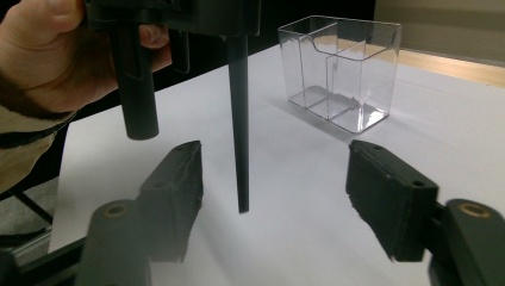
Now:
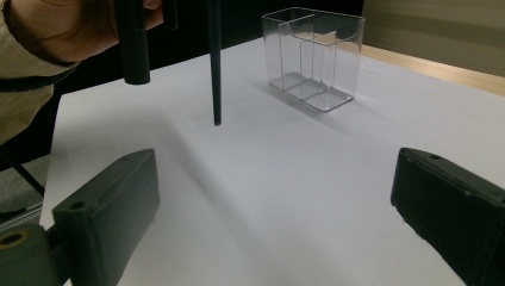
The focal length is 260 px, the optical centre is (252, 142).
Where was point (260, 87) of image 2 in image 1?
[278, 105]
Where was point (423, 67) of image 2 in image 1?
[462, 70]
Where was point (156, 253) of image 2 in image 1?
out of view
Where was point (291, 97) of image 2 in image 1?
[315, 116]
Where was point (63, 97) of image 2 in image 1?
[72, 125]
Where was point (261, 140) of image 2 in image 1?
[287, 171]
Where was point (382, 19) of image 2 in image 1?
[396, 15]
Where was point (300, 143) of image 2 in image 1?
[334, 175]
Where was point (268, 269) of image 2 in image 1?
out of view
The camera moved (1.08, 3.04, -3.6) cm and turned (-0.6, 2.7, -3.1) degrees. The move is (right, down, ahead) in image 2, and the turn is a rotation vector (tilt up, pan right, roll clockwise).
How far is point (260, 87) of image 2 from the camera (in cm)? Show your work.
Match in image 1: (278, 105)
Lens distortion: small
Without the rotation = (278, 105) rotated by (0.6, -2.7, 3.1) degrees = (268, 103)
Disparity in y = 103 - 87 = 16 px
Pixels from centre = 103 - 142 = -39 px
Depth = (focal length · move down - pixels from centre · move ahead) / disparity = (260 · 3.04 - (-39) · (-3.6)) / 16 = (790.4 - 140.4) / 16 = 650 / 16 = 40.6 cm
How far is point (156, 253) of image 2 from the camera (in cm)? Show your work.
Match in image 1: out of view, so can't triangulate
Depth by eye ≈ 19.9 cm
